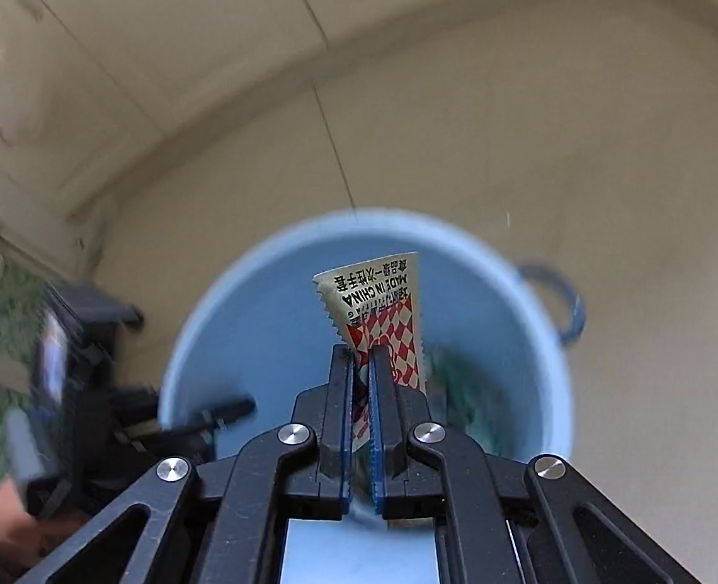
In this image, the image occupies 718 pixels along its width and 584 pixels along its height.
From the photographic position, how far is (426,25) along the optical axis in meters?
0.730

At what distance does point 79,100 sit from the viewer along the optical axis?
629 millimetres

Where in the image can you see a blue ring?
[563, 306]

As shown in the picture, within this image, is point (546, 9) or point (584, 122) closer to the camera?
point (584, 122)

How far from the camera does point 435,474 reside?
79mm

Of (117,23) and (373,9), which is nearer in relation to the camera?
(117,23)

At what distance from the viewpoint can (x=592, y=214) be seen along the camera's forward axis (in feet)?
1.388

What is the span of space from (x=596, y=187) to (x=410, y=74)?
424 millimetres

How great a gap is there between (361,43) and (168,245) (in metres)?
0.604

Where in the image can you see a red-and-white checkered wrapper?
(377, 292)

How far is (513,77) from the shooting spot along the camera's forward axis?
0.559 meters

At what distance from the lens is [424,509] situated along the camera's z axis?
0.243 feet

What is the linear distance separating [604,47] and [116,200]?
119.2 centimetres

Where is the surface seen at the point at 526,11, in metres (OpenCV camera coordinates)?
(0.373, -0.602, 0.629)

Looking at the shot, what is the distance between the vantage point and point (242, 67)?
0.717m

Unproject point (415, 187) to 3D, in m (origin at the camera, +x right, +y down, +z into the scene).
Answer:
(0.082, -0.148, 0.539)

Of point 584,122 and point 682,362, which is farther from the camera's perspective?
point 584,122

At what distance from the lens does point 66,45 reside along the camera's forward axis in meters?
0.508
